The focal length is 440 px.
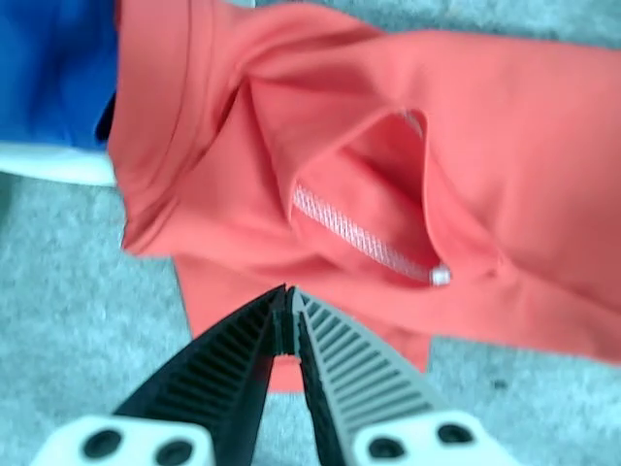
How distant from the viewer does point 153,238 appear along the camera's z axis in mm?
176

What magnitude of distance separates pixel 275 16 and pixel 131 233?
10.0 centimetres

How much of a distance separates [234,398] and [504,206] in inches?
5.72

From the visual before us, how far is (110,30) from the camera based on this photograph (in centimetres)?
15.0

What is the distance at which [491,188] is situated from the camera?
182mm

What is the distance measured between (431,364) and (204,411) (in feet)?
0.53

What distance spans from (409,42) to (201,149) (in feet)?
0.28

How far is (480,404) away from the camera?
227 mm

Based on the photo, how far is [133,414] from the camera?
78 millimetres

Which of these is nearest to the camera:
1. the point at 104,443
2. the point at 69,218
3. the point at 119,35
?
the point at 104,443

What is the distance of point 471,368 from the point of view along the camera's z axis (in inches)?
8.62

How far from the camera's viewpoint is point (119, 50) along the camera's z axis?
148 mm

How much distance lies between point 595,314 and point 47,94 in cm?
23.8

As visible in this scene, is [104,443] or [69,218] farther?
[69,218]

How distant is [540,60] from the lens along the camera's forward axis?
0.17m

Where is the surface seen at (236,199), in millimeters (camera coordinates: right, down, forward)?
(-25, -11, 168)

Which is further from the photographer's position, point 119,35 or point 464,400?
point 464,400

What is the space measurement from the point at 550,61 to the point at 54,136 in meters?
0.19

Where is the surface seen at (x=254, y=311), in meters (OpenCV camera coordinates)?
(-0.012, 0.021, 0.114)

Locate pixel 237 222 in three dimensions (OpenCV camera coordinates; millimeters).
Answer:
(-25, -2, 172)

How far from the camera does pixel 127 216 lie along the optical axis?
179 mm

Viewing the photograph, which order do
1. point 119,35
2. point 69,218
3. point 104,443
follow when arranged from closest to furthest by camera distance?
point 104,443 < point 119,35 < point 69,218
